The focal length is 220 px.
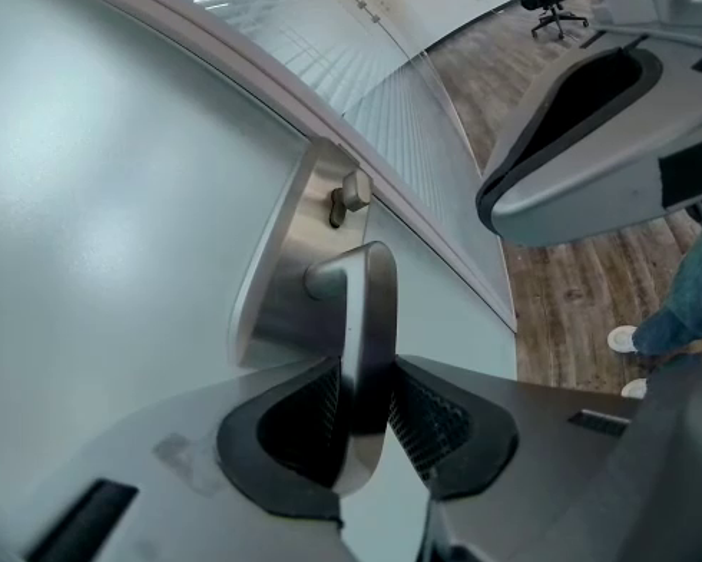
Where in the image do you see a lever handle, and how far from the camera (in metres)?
(367, 316), 0.100 metres

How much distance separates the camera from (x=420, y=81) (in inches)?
29.76

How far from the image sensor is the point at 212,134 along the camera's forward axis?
12.4cm

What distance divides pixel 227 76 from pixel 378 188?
0.633 ft

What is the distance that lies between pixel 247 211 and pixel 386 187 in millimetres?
171

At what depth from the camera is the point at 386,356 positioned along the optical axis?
0.332 feet

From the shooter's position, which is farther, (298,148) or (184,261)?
(298,148)

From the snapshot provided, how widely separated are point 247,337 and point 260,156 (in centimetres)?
13.8

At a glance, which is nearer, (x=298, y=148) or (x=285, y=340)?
(x=285, y=340)

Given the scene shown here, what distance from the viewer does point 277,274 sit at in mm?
138

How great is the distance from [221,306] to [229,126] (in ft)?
0.456

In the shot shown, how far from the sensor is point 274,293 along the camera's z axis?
13.7cm

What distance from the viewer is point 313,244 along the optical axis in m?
0.148

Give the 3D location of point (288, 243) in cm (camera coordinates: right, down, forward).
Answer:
(-4.2, -2.5, 14.2)

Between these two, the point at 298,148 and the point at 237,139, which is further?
the point at 298,148

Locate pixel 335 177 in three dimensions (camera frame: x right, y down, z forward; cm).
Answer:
(-1.3, -8.4, 16.3)

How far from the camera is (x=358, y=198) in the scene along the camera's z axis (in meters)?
0.147

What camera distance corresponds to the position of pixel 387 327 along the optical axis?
0.103 metres
